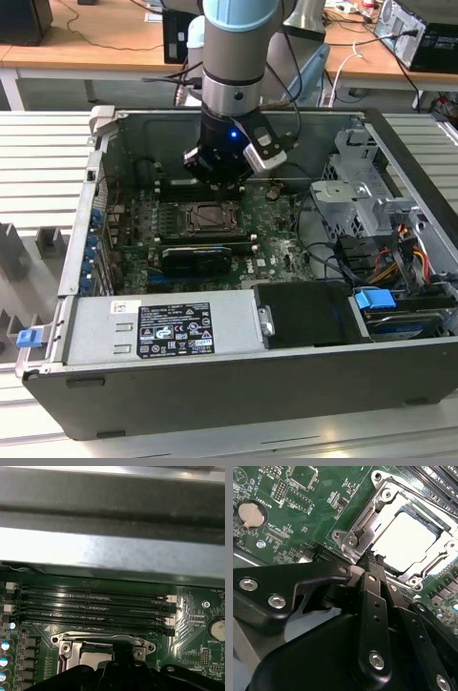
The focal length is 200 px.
1. Which one is farther, camera-wise: pixel [377, 629] or the coin battery near [251, 514]? Reply in plain English.
The coin battery near [251, 514] is the more distant one.
2. Which of these is closer to the viewer: pixel [303, 565] or pixel [437, 466]? Reply in plain English.
Pixel [303, 565] sits closer.
3. Depth of the cpu cover near [365, 519] from the viewer? A rough figure will do. Reply in plain English.
About 15 centimetres from the camera.
4. pixel [266, 547] vs pixel [388, 641], which is further away
Reply in plain English.
Pixel [266, 547] is the farther one.
5. pixel [322, 637] further than 4 centimetres from cam
(yes/no)
Yes.
6. Is pixel [318, 513] less than 30 centimetres out from the lens? (yes/no)
Yes.
7. Distance, the cpu cover near [365, 519] to the coin battery near [251, 514]? A rough figure will do. Reply in plain English.
Just about 9 centimetres.
8. what's the real distance pixel [303, 565] to pixel [322, 637]
A rough figure will do. Reply in plain English.
Roughly 4 centimetres in a straight line.
